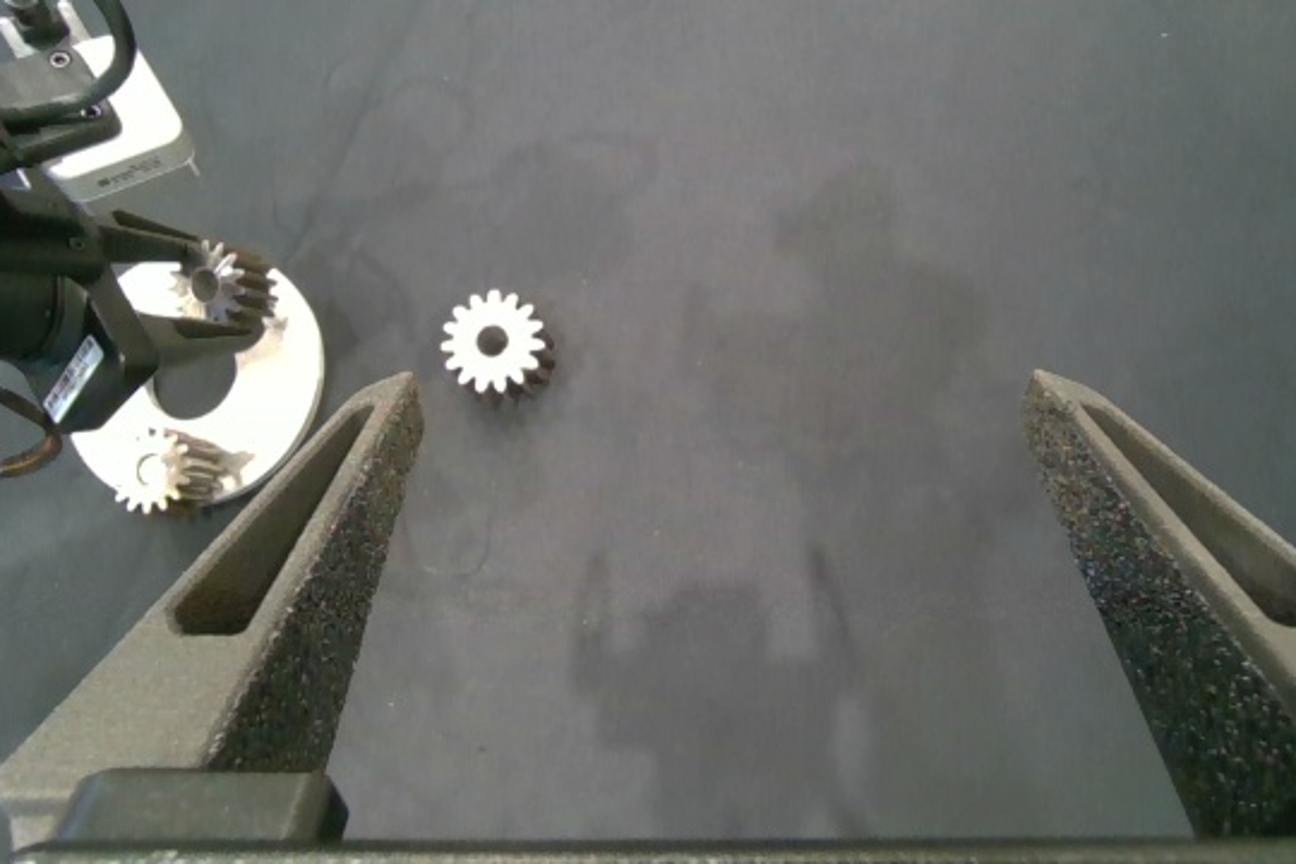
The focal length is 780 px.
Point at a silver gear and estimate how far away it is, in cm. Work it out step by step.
Location: (171, 481)
Endpoints: (169, 430), (169, 510)
Span in the image = 510 - 430 = 80 px
Real span ≈ 3.8 cm
Distance from the camera = focal length * real span / span in the image = 780 * 3.8 / 80 = 37.0 cm
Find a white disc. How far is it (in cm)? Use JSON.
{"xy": [258, 423], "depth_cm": 39.5}
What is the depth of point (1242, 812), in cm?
7.7
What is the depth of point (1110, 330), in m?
0.382
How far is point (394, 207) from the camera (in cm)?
41.8
